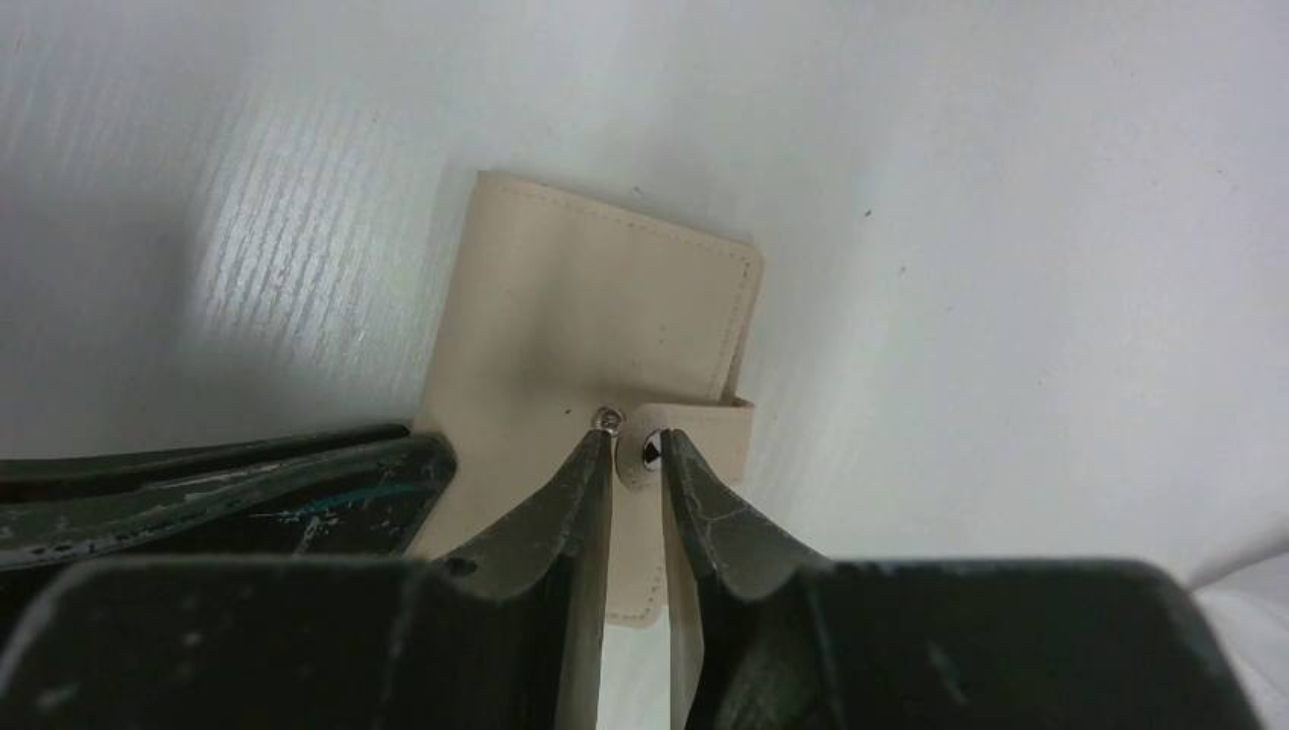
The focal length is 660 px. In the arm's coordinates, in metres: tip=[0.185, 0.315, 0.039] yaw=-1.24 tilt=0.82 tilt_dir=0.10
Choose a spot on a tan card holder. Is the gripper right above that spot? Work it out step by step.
Tan card holder: at (598, 312)
Where the gripper would land: (620, 429)
Gap right in the image ~ -0.005 m
Gap up in the image ~ 0.028 m
Image right, in the arm's axes = (cos(yaw), sin(yaw)) = (cos(-1.24), sin(-1.24)) = (0.325, -0.946)
Image up, in the arm's axes = (-sin(yaw), cos(yaw)) = (0.946, 0.325)
Move = gap right * image right + gap up * image up = -0.005 * (0.325, -0.946) + 0.028 * (0.946, 0.325) = (0.025, 0.014) m
Goal = tip + move = (0.185, 0.315) + (0.025, 0.014) = (0.210, 0.329) m
Length of the move = sqrt(0.025**2 + 0.014**2) = 0.029 m
Lined up (within 0.02 m)? 0.029 >= 0.02, so no
